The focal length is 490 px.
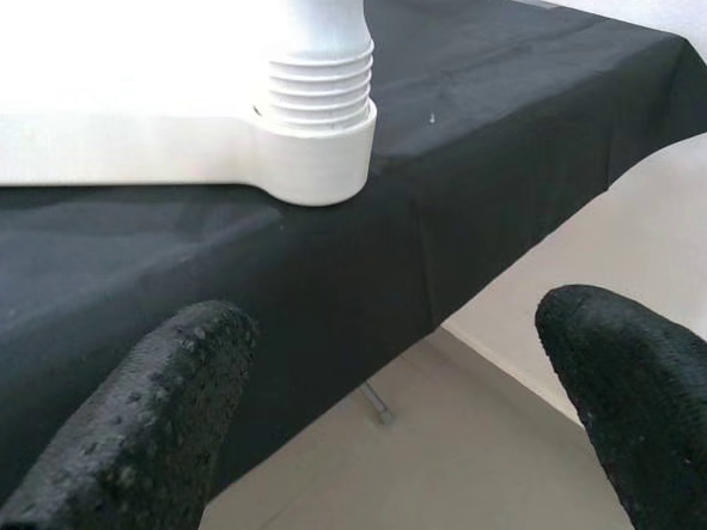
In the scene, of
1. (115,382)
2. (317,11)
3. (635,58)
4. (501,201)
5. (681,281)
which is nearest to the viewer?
(115,382)

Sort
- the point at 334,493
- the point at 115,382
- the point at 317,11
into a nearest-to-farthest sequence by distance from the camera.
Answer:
the point at 115,382 → the point at 317,11 → the point at 334,493

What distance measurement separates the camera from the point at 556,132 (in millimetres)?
396

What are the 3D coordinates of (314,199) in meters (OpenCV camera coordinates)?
(-0.020, -0.033, 0.249)

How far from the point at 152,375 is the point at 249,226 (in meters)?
0.175

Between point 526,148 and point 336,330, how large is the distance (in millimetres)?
211

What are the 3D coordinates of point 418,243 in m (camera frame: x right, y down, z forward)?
(0.041, -0.014, 0.312)

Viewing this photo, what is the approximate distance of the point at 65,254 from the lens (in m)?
0.213

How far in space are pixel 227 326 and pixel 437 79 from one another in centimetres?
34.7

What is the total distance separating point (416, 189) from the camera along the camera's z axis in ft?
0.989

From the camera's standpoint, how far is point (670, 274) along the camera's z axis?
0.595 m

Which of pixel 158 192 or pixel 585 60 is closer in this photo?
pixel 158 192

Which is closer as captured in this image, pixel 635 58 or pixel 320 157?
pixel 320 157

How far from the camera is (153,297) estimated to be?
21.2 cm

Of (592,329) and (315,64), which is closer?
(592,329)

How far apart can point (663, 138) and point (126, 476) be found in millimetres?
605

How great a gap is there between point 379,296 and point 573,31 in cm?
40.6

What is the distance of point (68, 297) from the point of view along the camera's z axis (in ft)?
0.646

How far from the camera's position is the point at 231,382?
0.089 meters

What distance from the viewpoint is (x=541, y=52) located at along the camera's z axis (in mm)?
461

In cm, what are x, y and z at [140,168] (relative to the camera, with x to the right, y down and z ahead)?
(-10.7, -4.9, 24.9)

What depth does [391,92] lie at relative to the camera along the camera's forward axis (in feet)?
1.169

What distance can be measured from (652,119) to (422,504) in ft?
2.173
